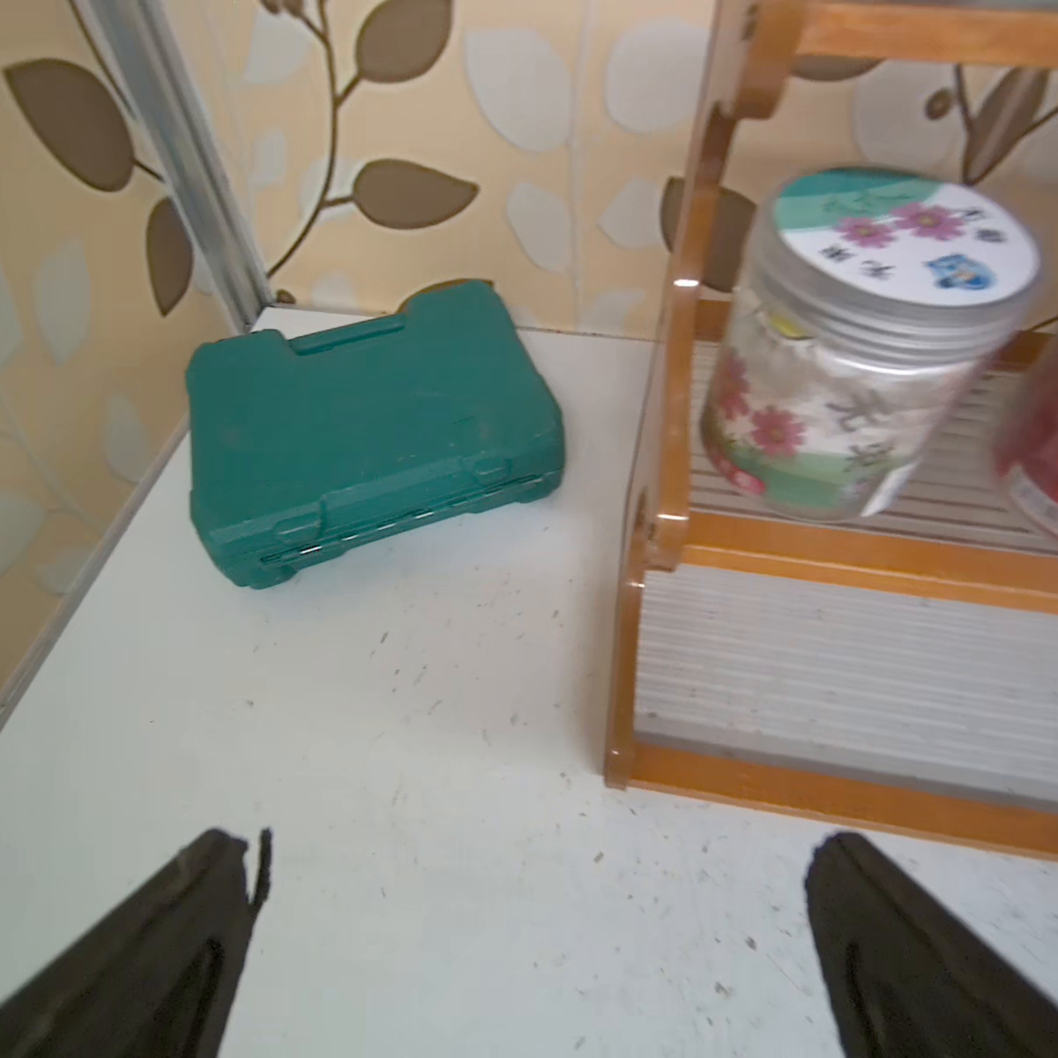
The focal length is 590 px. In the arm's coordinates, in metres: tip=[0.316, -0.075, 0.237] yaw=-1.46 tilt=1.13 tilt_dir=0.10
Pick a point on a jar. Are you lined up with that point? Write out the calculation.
Jar: pixel (884, 288)
Spot straight below the gripper: (520, 967)
Offset right in the picture ~ 0.097 m
Offset up in the picture ~ 0.130 m
Picture right, in the arm's axes = (cos(yaw), sin(yaw)) = (cos(-1.46), sin(-1.46)) = (0.111, -0.994)
Picture up, in the arm's axes = (-sin(yaw), cos(yaw)) = (0.994, 0.111)
Move = offset right * picture right + offset up * picture up = 0.097 * (0.111, -0.994) + 0.130 * (0.994, 0.111) = (0.140, -0.082) m
Goal = tip + move = (0.316, -0.075) + (0.140, -0.082) = (0.456, -0.157) m
Distance to move = sqrt(0.140**2 + (-0.082)**2) = 0.162 m
Lined up (within 0.02 m)? 0.162 >= 0.02, so no
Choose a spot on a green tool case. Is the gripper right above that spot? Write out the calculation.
Green tool case: pixel (391, 424)
Spot straight below the gripper: (520, 967)
Offset right in the picture ~ -0.089 m
Offset up in the picture ~ 0.275 m
Picture right, in the arm's axes = (cos(yaw), sin(yaw)) = (cos(-1.46), sin(-1.46)) = (0.111, -0.994)
Picture up, in the arm's axes = (-sin(yaw), cos(yaw)) = (0.994, 0.111)
Move = offset right * picture right + offset up * picture up = -0.089 * (0.111, -0.994) + 0.275 * (0.994, 0.111) = (0.263, 0.119) m
Goal = tip + move = (0.316, -0.075) + (0.263, 0.119) = (0.579, 0.044) m
Distance to move = sqrt(0.263**2 + 0.119**2) = 0.289 m
Lined up (within 0.02 m)? 0.289 >= 0.02, so no
